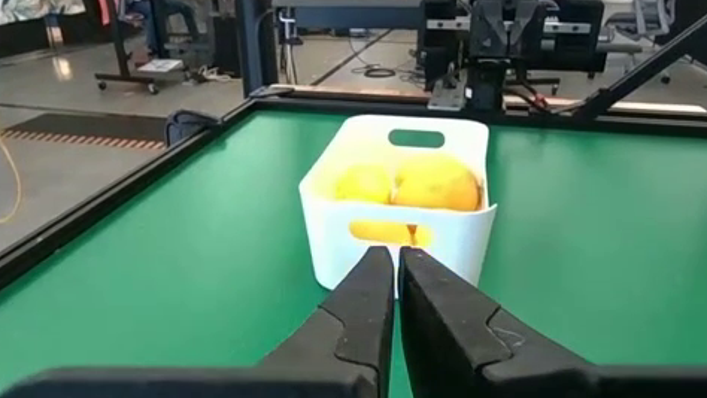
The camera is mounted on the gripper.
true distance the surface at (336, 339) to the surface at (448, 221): 264 mm
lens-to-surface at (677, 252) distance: 410 mm
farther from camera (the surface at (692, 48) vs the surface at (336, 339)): the surface at (692, 48)
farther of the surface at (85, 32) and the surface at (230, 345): the surface at (85, 32)
